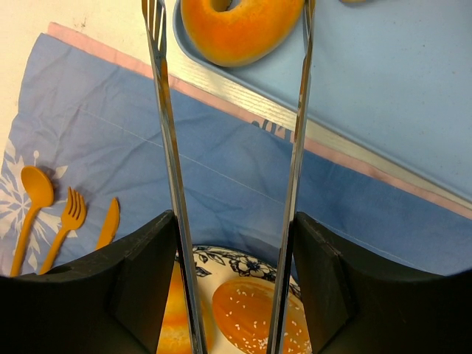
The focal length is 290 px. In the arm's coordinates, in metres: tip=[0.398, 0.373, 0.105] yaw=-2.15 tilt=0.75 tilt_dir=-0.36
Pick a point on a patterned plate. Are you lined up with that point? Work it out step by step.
Patterned plate: pixel (218, 265)
Going straight down, the gripper lands at: (258, 187)
Gap right in the image ≈ -0.032 m
Gap up in the image ≈ -0.068 m
Image right, in the arm's axes = (cos(yaw), sin(yaw)) = (cos(-2.15), sin(-2.15)) = (-0.547, -0.837)
Image up, in the arm's axes = (-sin(yaw), cos(yaw)) = (0.837, -0.547)
Move = gap right * image right + gap up * image up = -0.032 * (-0.547, -0.837) + (-0.068) * (0.837, -0.547) = (-0.039, 0.064) m
New position = tip + move = (0.398, 0.373) + (-0.039, 0.064) = (0.359, 0.437) m
Length of the move = sqrt((-0.039)^2 + 0.064^2) = 0.075 m
Lined up (within 0.02 m)? 0.075 >= 0.02, so no
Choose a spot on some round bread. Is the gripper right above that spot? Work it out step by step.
Round bread: pixel (234, 37)
Going straight down, the gripper lands at: (258, 187)
Gap right in the image ≈ -0.011 m
Gap up in the image ≈ 0.106 m
Image right, in the arm's axes = (cos(yaw), sin(yaw)) = (cos(-2.15), sin(-2.15)) = (-0.547, -0.837)
Image up, in the arm's axes = (-sin(yaw), cos(yaw)) = (0.837, -0.547)
Move = gap right * image right + gap up * image up = -0.011 * (-0.547, -0.837) + 0.106 * (0.837, -0.547) = (0.095, -0.049) m
New position = tip + move = (0.398, 0.373) + (0.095, -0.049) = (0.493, 0.324) m
Length of the move = sqrt(0.095^2 + (-0.049)^2) = 0.107 m
Lined up (within 0.02 m)? 0.107 >= 0.02, so no
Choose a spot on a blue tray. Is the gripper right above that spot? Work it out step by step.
Blue tray: pixel (392, 69)
Going straight down, the gripper lands at: (258, 187)
Gap right in the image ≈ 0.098 m
Gap up in the image ≈ 0.088 m
Image right, in the arm's axes = (cos(yaw), sin(yaw)) = (cos(-2.15), sin(-2.15)) = (-0.547, -0.837)
Image up, in the arm's axes = (-sin(yaw), cos(yaw)) = (0.837, -0.547)
Move = gap right * image right + gap up * image up = 0.098 * (-0.547, -0.837) + 0.088 * (0.837, -0.547) = (0.020, -0.130) m
New position = tip + move = (0.398, 0.373) + (0.020, -0.130) = (0.418, 0.243) m
Length of the move = sqrt(0.020^2 + (-0.130)^2) = 0.132 m
Lined up (within 0.02 m)? 0.132 >= 0.02, so no
